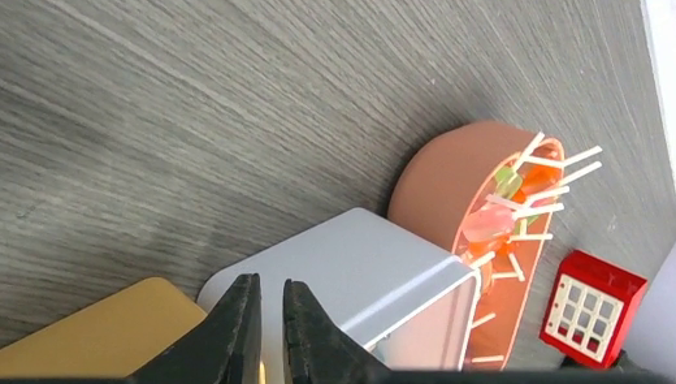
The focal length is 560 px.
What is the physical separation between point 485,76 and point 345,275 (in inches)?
5.81

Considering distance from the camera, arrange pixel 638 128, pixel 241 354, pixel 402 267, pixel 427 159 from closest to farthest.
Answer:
pixel 241 354 < pixel 402 267 < pixel 427 159 < pixel 638 128

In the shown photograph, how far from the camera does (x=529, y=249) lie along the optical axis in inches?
13.11

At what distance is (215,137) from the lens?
186 millimetres

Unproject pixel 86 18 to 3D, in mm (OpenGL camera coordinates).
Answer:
(-65, 45, -141)

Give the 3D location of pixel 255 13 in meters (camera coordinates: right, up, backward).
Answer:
(-0.027, 0.057, -0.180)

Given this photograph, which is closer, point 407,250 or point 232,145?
point 232,145

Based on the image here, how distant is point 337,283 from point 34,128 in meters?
0.12

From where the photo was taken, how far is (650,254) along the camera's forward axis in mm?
835

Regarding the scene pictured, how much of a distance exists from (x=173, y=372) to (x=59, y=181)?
95 millimetres

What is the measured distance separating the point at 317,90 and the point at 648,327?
934 mm

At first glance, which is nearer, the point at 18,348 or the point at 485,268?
the point at 18,348

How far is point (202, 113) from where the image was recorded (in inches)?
7.03

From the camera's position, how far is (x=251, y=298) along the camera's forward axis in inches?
4.69

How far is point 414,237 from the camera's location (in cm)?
23.8

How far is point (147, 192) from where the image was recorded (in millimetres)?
173

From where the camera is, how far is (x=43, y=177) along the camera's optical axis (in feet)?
0.48

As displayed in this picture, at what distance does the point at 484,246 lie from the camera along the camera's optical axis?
0.831ft

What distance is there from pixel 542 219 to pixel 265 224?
17.0 cm

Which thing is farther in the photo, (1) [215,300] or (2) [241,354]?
(1) [215,300]

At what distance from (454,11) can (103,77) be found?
0.550 ft

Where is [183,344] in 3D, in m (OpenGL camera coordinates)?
(-0.026, -0.025, -0.091)

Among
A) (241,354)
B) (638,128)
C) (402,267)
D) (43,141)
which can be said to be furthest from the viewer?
(638,128)
